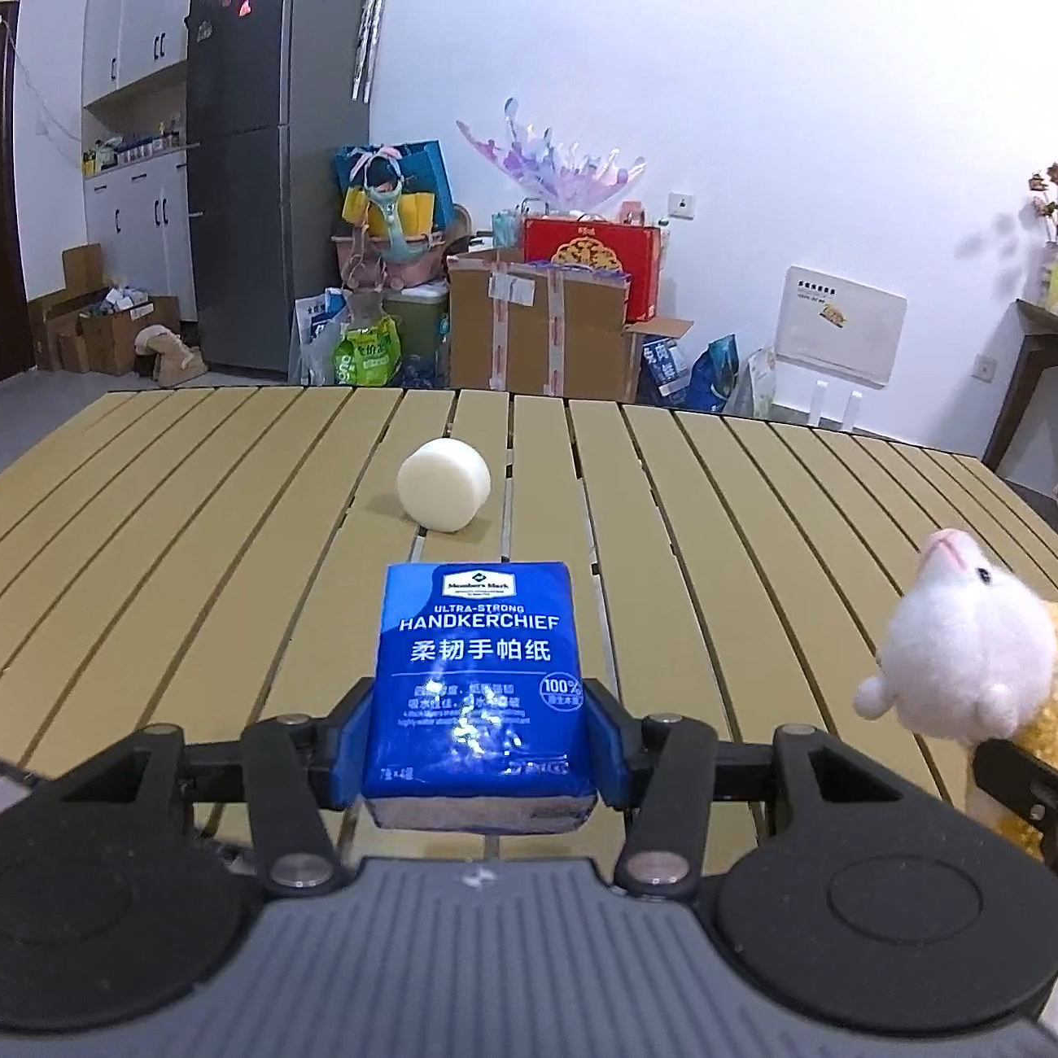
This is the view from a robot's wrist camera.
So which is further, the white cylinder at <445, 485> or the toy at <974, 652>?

the white cylinder

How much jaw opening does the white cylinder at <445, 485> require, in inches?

approximately 2.4 in

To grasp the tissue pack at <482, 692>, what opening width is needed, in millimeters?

approximately 49 mm

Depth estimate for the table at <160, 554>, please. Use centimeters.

approximately 39.0 cm

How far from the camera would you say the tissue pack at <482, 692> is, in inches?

approximately 5.4 in

